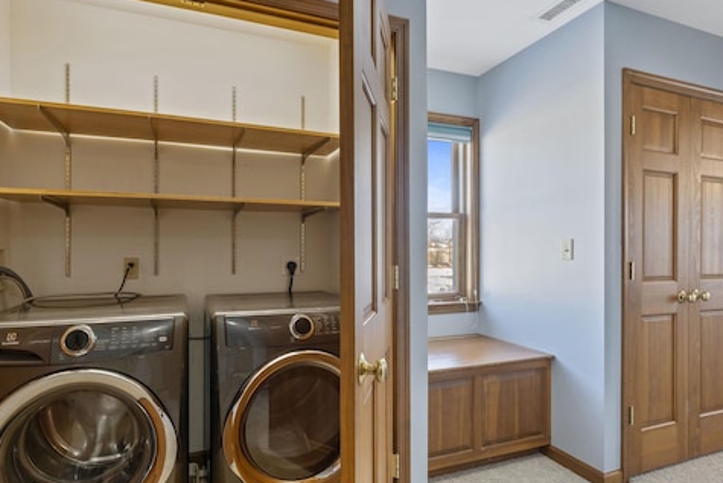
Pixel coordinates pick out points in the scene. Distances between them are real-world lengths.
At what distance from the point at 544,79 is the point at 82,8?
265 cm

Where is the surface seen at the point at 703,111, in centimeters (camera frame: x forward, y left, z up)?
(264, -205, 77)

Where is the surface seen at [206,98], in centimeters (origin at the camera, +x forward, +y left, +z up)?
(224, 88, 80)

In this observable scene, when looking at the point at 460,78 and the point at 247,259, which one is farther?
the point at 460,78

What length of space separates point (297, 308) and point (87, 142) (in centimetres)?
141

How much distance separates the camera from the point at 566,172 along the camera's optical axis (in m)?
2.50

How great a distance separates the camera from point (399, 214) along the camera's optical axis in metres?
1.68

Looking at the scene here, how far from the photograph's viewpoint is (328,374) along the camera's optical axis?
5.56ft

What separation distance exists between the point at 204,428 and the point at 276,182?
1.41 m

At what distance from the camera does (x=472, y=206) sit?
10.6ft

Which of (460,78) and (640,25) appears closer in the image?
(640,25)

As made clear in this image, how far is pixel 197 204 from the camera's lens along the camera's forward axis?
199cm

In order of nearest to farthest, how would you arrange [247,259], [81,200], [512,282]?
[81,200], [247,259], [512,282]

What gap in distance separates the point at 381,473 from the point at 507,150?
7.76ft

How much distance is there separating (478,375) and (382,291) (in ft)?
4.07

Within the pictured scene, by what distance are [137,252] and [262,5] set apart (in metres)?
1.37

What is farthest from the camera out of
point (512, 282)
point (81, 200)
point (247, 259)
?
point (512, 282)

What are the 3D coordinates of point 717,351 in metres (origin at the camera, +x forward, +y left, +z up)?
(2.65, -2.18, -0.68)

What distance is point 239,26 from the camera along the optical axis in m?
2.29

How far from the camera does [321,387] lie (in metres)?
1.72

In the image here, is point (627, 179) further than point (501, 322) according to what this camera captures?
No

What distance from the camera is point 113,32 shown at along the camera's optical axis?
6.74 feet

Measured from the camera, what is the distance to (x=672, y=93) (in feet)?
8.26
